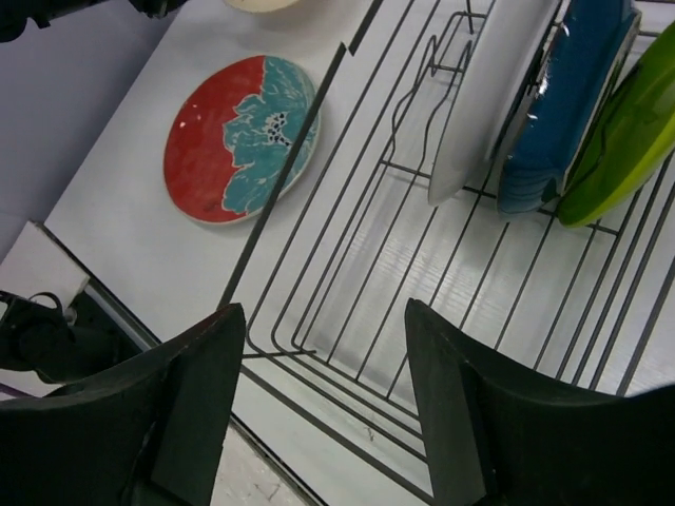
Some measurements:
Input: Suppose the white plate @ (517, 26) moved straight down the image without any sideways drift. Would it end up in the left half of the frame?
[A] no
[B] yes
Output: A
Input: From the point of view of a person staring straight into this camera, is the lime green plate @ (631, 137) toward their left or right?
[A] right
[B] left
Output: B
